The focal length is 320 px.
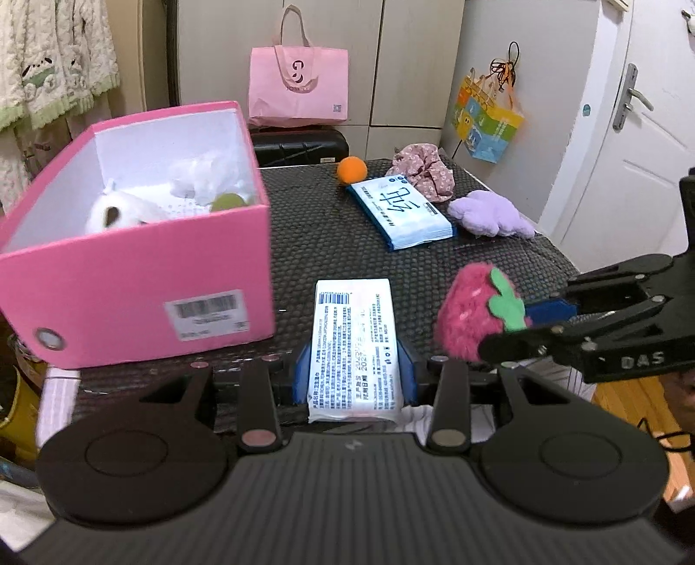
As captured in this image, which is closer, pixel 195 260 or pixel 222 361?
pixel 195 260

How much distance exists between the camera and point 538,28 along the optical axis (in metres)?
0.67

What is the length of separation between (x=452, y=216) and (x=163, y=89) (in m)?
1.28

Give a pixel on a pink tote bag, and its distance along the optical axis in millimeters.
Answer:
(300, 85), 899 millimeters

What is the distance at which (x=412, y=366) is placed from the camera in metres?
0.12

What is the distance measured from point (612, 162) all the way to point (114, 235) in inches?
45.88

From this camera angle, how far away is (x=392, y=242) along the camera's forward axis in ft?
1.09

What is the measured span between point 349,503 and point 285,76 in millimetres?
1076

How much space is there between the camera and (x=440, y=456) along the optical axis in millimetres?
53

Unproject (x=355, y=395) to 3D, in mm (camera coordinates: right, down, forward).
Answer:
(2, 52, 127)

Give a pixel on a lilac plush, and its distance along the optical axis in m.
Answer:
[491, 213], 0.357 m

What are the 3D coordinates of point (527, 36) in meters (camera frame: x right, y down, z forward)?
(0.563, -0.745, 0.724)

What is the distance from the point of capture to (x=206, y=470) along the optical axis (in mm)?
46

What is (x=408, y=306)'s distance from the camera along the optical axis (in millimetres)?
273

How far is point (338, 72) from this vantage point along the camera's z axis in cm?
91.6

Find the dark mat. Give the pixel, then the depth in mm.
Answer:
(313,244), 327 mm

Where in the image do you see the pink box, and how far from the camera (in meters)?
(130, 283), 0.154 meters

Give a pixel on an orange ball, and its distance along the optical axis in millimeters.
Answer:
[352,170], 410 millimeters

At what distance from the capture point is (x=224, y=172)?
1.195 feet

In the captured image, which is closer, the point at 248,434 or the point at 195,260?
the point at 248,434

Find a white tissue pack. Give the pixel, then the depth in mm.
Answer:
(353, 343), 147 mm

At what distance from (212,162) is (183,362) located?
0.25 m

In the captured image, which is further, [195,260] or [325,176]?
[325,176]
